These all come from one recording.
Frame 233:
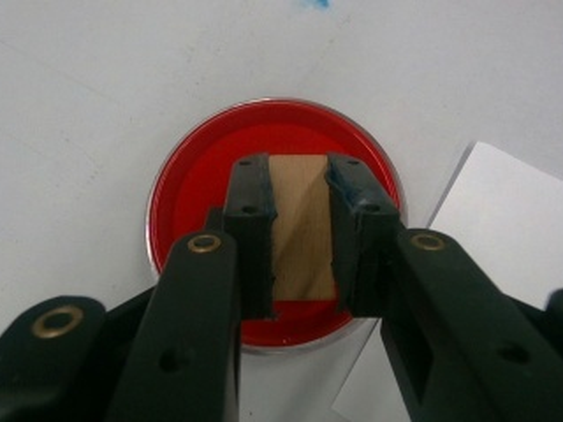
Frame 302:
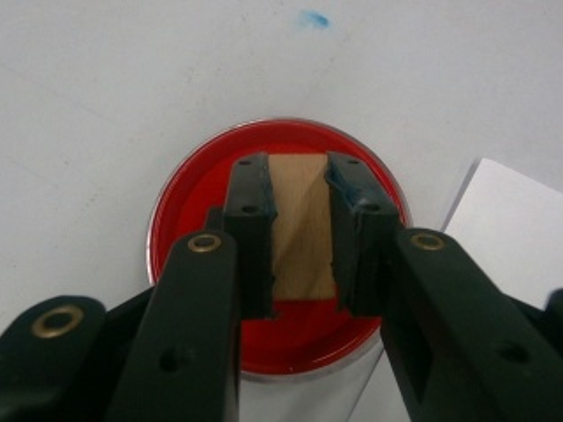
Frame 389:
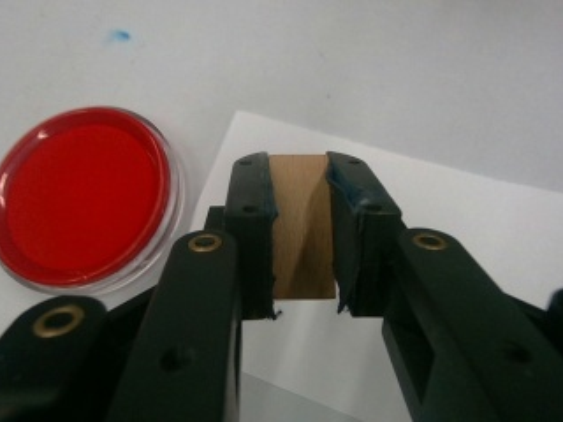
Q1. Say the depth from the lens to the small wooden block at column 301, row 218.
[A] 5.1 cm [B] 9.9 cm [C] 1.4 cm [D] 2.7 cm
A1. B

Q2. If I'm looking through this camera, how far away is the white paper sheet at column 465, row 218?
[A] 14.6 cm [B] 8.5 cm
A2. A

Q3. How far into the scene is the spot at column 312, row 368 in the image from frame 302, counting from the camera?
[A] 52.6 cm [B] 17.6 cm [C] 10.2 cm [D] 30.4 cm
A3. C

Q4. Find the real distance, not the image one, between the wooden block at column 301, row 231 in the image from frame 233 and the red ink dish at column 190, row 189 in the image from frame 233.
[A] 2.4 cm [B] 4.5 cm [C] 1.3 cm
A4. B

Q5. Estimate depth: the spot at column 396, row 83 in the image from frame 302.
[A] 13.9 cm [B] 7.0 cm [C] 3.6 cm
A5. A

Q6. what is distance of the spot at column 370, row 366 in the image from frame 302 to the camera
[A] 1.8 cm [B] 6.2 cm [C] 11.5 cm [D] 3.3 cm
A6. C

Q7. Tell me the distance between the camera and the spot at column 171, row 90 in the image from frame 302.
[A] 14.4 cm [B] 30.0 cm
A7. A

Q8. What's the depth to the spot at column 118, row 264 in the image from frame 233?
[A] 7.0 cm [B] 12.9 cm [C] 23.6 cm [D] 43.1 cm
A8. B

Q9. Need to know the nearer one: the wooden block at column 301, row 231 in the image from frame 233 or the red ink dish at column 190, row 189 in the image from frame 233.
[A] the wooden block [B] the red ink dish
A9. A

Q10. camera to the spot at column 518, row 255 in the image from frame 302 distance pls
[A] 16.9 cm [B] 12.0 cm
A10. B

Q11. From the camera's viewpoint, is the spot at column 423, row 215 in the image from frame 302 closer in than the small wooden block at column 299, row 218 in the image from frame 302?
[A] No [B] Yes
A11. A

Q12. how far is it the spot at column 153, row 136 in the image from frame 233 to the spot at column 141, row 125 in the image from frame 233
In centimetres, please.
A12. 0.7 cm

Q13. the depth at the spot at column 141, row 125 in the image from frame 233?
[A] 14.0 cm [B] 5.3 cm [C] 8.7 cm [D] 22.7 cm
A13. A

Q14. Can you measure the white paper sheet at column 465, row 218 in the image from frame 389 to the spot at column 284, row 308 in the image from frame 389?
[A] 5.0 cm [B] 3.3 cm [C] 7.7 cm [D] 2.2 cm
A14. C

